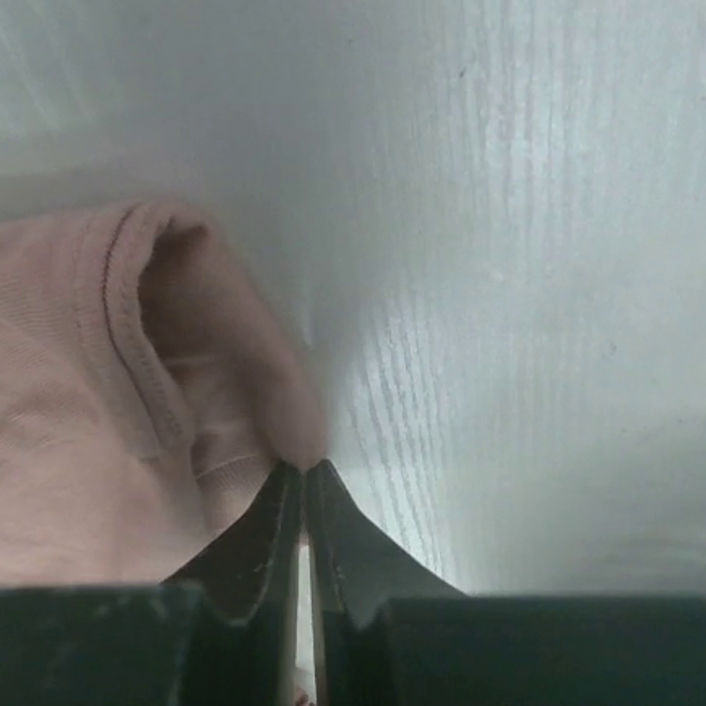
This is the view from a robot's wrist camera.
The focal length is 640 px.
I need to center on the pink cloth at column 52, row 398. Shift left or right?
left

